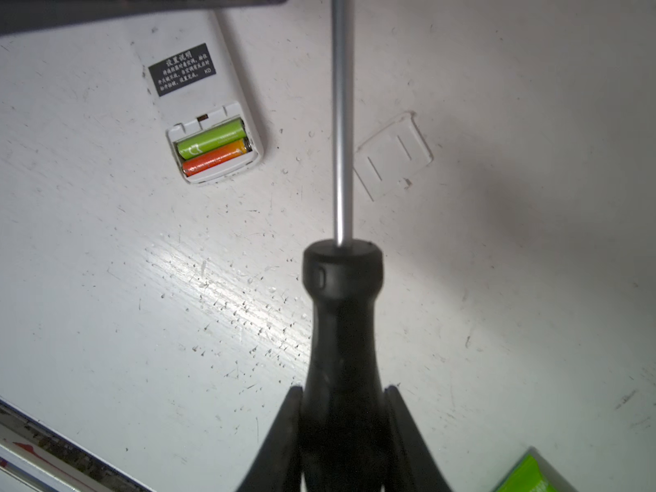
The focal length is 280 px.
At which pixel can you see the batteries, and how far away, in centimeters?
[212,146], 17.5 centimeters

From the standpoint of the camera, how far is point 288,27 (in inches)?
6.94

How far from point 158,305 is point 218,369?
0.061m

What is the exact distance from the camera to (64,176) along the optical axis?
19.7 centimetres

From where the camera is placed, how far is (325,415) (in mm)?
69

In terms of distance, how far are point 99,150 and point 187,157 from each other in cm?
6.8

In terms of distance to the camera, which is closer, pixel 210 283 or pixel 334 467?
pixel 334 467

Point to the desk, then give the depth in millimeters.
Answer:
(122, 298), 207 millimeters

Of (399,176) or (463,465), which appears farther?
(463,465)

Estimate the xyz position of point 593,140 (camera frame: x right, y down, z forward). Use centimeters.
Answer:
(17.7, -6.6, 17.2)

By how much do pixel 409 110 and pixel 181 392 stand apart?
0.818ft

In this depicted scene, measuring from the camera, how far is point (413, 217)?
0.609 ft

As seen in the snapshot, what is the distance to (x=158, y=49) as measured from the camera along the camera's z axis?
16.7 cm

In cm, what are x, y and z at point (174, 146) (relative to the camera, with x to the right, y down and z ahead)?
(-9.4, -5.8, 17.5)

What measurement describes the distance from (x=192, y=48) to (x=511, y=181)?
21.5 centimetres

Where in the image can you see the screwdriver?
[343,298]

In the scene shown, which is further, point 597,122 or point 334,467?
point 597,122

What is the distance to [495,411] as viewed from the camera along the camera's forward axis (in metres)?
0.201

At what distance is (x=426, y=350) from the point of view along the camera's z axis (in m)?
0.198

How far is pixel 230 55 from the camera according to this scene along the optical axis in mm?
181
